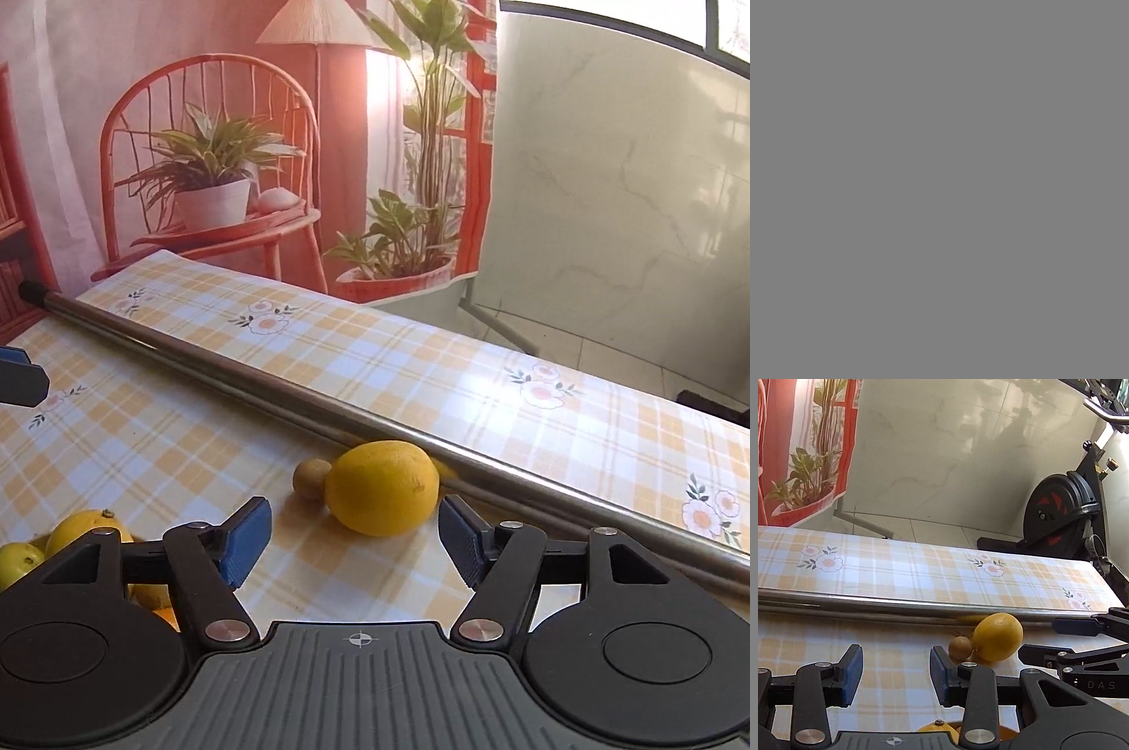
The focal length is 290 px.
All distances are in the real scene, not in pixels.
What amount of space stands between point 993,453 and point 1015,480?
217mm

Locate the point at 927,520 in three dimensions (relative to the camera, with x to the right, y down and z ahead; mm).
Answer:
(-85, -242, 1573)

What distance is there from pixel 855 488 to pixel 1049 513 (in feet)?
3.133

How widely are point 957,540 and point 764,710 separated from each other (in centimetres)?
147.9

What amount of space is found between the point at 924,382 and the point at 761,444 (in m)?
0.817

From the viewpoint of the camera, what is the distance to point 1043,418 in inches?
53.61

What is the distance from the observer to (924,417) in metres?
1.218

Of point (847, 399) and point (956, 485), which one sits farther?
point (956, 485)

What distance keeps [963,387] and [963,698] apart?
139.5 centimetres

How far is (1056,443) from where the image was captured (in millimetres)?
1464

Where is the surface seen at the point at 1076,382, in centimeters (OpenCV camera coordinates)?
(79.3, -101.0, 125.1)

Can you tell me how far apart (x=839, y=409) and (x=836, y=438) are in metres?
0.116

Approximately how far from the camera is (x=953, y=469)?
1422 millimetres

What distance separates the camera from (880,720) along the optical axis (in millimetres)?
236

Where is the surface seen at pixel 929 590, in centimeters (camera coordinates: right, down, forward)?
(-2.0, 3.7, 40.3)

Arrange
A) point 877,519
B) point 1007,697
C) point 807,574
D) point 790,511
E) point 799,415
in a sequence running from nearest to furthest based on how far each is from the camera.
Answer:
point 1007,697 → point 807,574 → point 799,415 → point 790,511 → point 877,519

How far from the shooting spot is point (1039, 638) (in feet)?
1.285

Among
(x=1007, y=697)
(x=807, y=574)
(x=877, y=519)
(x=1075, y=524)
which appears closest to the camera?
(x=1007, y=697)

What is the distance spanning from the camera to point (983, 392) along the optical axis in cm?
120.8

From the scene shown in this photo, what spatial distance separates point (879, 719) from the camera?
9.33 inches

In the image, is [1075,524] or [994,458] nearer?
[1075,524]

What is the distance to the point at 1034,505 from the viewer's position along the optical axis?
144.9 cm

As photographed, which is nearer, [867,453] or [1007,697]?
[1007,697]
